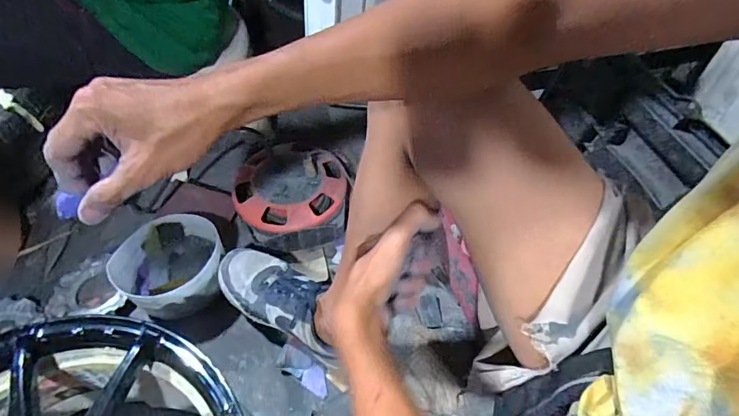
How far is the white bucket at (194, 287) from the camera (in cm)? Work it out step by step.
Opposite edges: (105, 266), (218, 266)
Physical span ~ 18.3 cm
Apparent span = 218 - 105 = 113 px
Focal length ~ 450 px
Distance = focal length * physical span / apparent span = 450 * 18.3 / 113 = 72.9 cm
